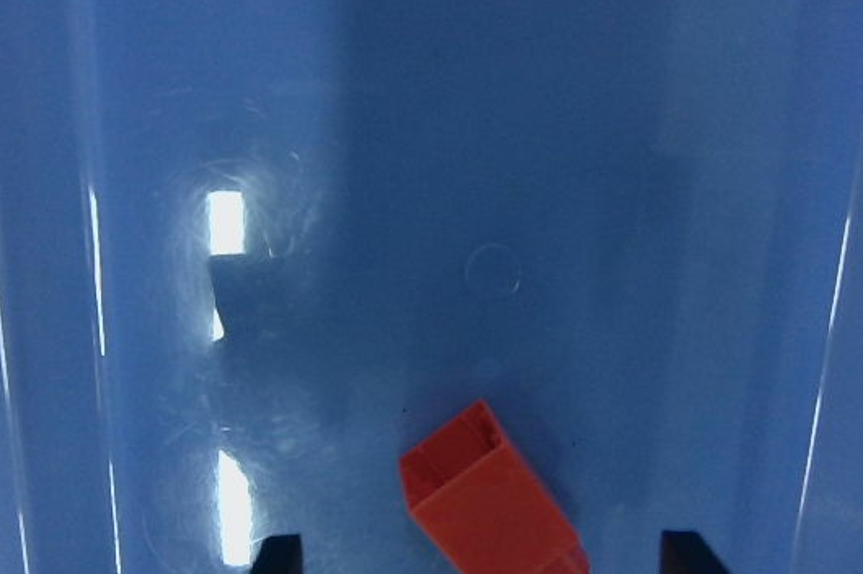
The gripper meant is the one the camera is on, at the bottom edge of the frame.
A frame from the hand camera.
Query: Looking down the gripper's axis, how far ahead of the tips is the red block at (488, 512), in mm? No need to be exact. Answer in a sentence.
Result: Ignoring sideways offset, the red block at (488, 512) is ahead of the fingertips along the gripper's pointing direction by 37 millimetres.
Query: Lateral shift needed to align the end effector with the red block at (488, 512), in mm? No need to be exact. Answer in a sentence.
Result: The sideways correction needed to align the end effector with the red block at (488, 512) is 5 millimetres right.
